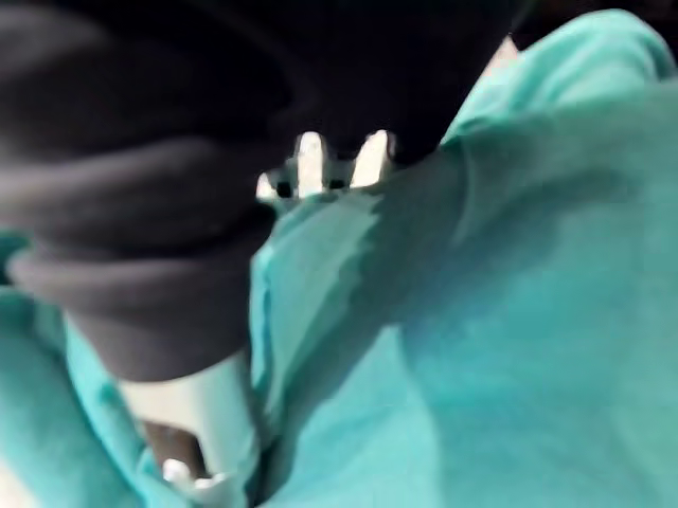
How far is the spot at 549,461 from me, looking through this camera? 8.1 centimeters
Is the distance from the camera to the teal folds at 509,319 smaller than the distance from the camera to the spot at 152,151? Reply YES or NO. NO
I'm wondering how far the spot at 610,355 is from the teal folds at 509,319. 2.8 centimeters
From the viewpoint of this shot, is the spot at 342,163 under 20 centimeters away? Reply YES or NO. YES
